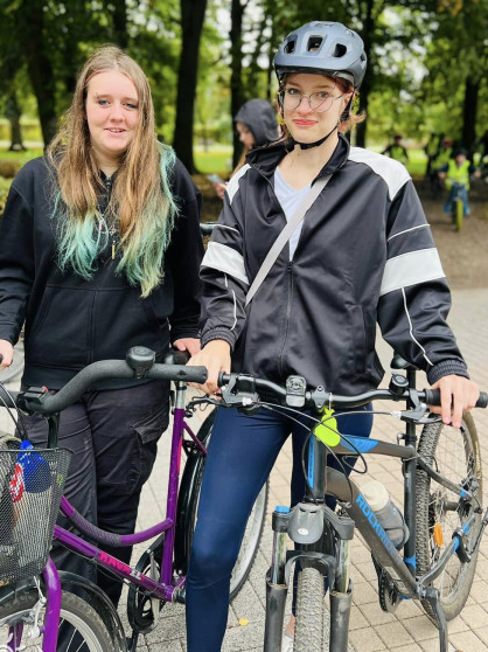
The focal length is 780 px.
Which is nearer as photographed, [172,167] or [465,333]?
[172,167]

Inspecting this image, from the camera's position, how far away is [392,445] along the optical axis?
2.39m

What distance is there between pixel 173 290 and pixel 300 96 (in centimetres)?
77

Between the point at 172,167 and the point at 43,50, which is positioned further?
the point at 43,50

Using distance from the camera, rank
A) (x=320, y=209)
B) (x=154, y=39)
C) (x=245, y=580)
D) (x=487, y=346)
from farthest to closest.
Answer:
(x=154, y=39), (x=487, y=346), (x=245, y=580), (x=320, y=209)

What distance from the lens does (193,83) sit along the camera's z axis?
49.9ft

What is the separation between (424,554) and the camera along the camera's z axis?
278 cm

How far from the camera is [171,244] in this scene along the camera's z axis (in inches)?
100

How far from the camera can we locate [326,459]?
2.05 metres

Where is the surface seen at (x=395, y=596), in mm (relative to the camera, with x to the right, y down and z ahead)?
(534, 956, 2836)

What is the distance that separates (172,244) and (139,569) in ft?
3.46

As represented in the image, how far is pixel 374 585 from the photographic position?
3388mm

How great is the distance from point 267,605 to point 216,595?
1.19 feet

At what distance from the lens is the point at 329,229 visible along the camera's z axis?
2.17 metres

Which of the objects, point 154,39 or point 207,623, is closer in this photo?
point 207,623

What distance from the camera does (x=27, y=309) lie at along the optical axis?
7.92ft

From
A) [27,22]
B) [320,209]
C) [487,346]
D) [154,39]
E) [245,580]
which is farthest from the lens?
[154,39]

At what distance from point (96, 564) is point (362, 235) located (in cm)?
121

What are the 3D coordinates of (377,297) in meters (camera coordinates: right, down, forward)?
(0.38, -0.08, 2.22)

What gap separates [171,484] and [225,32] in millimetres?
21245

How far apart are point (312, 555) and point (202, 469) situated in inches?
32.6

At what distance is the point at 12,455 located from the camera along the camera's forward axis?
1.65 metres

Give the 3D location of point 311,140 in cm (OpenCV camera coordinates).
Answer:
(19, -52, 219)
